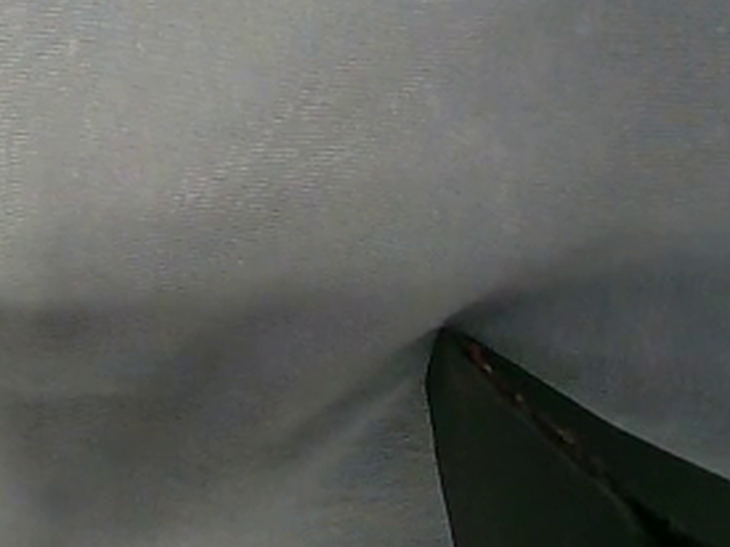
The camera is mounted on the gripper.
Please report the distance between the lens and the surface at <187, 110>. around 0.146 meters
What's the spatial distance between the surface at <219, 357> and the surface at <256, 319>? around 0.009 meters
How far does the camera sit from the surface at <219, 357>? around 0.158 meters
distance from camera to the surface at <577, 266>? around 0.147 meters
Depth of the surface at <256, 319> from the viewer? around 0.155 meters
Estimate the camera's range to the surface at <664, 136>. around 0.141 meters
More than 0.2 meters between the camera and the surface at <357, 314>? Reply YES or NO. NO
